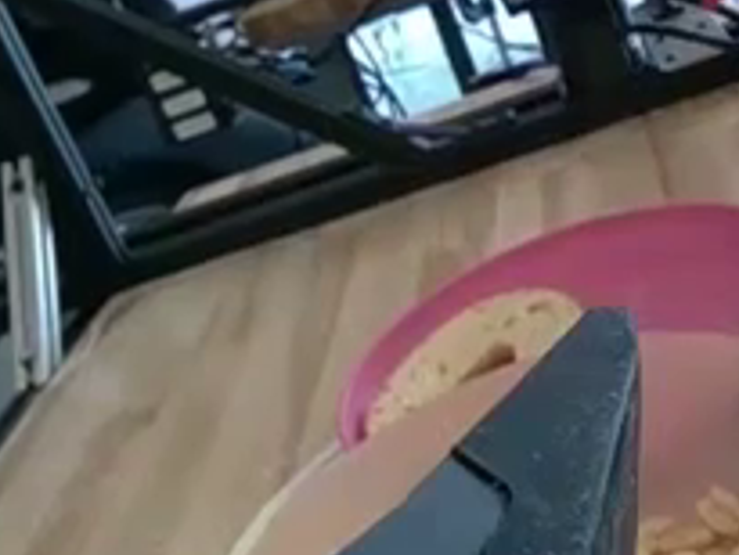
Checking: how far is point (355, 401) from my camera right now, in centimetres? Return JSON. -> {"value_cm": 50.6}
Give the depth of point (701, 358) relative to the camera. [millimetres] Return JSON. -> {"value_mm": 336}
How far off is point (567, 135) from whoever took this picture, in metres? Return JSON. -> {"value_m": 0.753}
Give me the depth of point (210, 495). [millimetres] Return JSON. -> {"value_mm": 538}
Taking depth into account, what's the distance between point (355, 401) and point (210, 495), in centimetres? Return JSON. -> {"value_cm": 8.0}
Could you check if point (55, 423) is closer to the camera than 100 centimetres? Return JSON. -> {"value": true}
